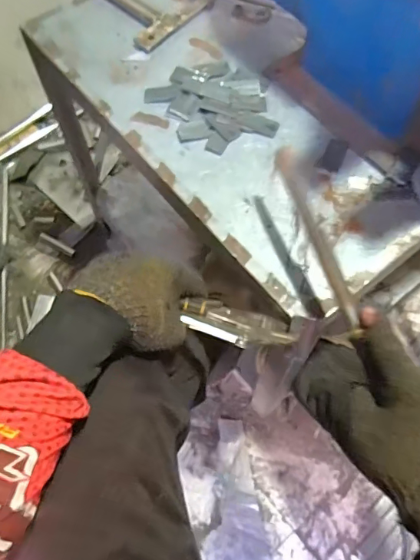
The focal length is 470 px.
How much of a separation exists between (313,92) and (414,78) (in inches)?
5.38

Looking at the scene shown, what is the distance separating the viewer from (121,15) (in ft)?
2.219

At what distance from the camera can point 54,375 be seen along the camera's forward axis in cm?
31.9

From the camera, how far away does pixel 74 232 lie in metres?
1.099

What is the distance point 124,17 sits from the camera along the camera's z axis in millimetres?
676

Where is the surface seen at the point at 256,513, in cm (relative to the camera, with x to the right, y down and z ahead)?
(8.7, 43.1, 86.8)

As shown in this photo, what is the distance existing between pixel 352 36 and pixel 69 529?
56.2cm

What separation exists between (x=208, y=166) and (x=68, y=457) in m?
0.360

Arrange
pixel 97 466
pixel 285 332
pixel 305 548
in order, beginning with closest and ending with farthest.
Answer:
1. pixel 97 466
2. pixel 285 332
3. pixel 305 548

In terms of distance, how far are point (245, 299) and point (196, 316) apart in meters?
0.413

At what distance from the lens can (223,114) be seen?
1.960 feet

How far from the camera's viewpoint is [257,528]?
0.856m

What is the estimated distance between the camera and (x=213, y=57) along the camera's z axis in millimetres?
646

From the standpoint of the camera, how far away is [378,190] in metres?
0.550

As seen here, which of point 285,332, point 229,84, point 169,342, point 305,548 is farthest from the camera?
point 305,548

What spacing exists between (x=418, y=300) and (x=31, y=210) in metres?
0.920

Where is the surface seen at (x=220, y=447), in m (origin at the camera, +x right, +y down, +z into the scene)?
(0.021, 0.327, 0.919)

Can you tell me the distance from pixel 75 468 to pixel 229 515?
0.600 meters

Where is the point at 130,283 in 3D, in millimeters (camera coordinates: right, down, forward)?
(-65, 3, 390)

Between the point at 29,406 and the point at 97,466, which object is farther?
the point at 97,466

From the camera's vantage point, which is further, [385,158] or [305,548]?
[305,548]

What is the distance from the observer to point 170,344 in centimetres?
42.0

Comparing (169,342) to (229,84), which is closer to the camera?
(169,342)
